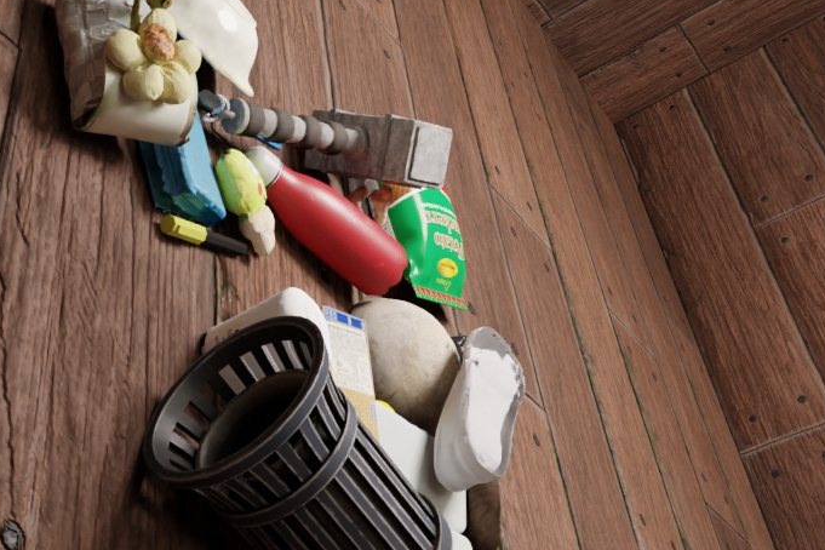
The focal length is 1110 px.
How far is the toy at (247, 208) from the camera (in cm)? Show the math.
Edges: (229, 150), (266, 256)
Actual size parallel to the image plane ~ 11.6 cm
Apparent size = sqrt((266 - 229)**2 + (256 - 150)**2) = 112 px
Distance = focal length * actual size / apparent size = 1110 * 11.6 / 112 = 115.0 cm
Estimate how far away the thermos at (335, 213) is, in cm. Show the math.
Edges: (246, 153), (399, 282)
Actual size parallel to the image plane ~ 22.7 cm
Apparent size = sqrt((399 - 246)**2 + (282 - 153)**2) = 200 px
Distance = focal length * actual size / apparent size = 1110 * 22.7 / 200 = 126.0 cm
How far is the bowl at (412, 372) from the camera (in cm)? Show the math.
Edges: (392, 298), (432, 430)
Actual size parallel to the image plane ~ 16.1 cm
Apparent size = sqrt((432 - 392)**2 + (430 - 298)**2) = 138 px
Distance = focal length * actual size / apparent size = 1110 * 16.1 / 138 = 129.5 cm
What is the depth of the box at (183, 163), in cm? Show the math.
Edges: (195, 112), (224, 217)
Actual size parallel to the image plane ~ 10.9 cm
Apparent size = sqrt((224 - 195)**2 + (217 - 112)**2) = 109 px
Distance = focal length * actual size / apparent size = 1110 * 10.9 / 109 = 111.0 cm
